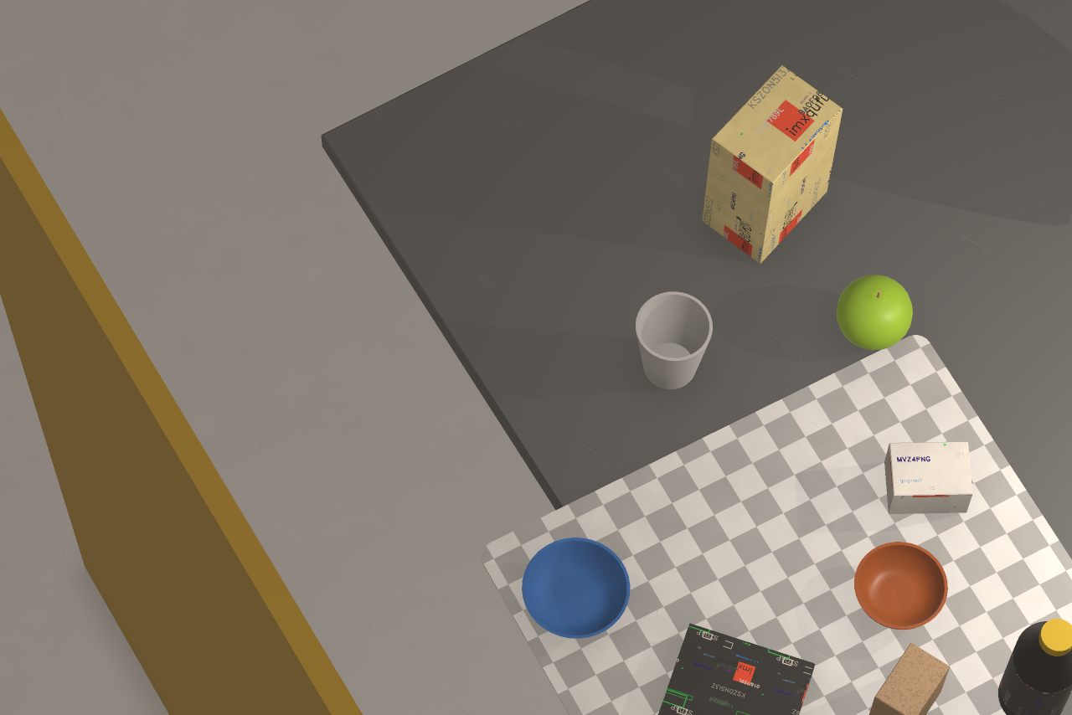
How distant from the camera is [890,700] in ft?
9.400

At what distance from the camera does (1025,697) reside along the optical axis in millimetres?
2872

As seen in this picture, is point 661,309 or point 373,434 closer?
point 661,309

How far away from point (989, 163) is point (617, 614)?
0.612m

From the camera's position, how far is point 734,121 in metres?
3.011

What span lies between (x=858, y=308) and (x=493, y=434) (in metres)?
0.886

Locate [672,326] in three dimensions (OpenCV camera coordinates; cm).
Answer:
(12.9, -2.9, 306.7)

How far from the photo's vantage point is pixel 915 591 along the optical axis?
2980 mm

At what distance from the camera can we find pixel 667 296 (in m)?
3.023

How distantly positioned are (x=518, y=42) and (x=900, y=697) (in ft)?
2.604

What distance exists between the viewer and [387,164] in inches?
124.99

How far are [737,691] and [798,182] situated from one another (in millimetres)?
489

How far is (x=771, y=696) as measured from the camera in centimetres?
292.1

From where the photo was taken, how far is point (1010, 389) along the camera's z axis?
3076mm

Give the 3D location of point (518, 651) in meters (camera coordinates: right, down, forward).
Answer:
(-0.020, 0.338, 3.724)

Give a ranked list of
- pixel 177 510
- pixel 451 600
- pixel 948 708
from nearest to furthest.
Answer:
pixel 177 510 → pixel 948 708 → pixel 451 600
